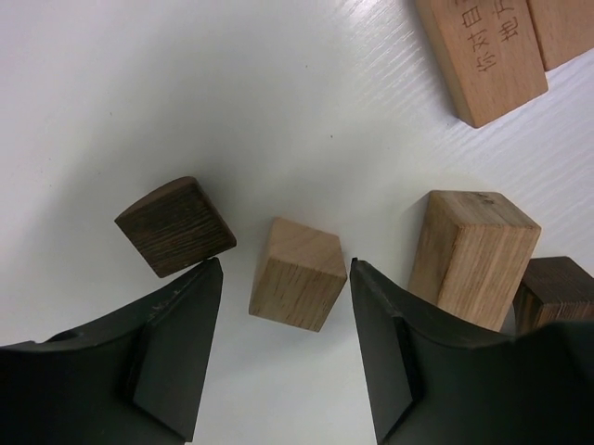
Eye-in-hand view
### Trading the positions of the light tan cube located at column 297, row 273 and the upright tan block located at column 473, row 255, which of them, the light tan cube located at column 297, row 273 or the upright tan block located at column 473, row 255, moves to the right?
the light tan cube

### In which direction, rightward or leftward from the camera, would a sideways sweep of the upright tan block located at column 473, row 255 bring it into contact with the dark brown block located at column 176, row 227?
leftward

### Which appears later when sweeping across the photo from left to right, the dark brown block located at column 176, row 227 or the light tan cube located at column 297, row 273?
the light tan cube

